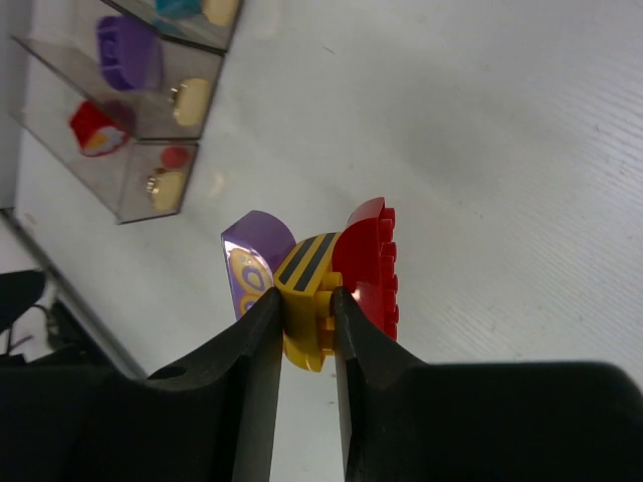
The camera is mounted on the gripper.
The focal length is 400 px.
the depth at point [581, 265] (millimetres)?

Maybe 225mm.

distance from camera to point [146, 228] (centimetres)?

About 43.2cm from the camera.

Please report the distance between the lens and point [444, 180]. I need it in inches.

Point [444, 180] sits about 10.1in away.

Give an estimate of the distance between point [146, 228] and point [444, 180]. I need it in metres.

I get 0.325m.

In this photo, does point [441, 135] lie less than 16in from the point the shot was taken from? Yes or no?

yes

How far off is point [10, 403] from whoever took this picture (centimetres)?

It's roughly 3.2cm from the lens.

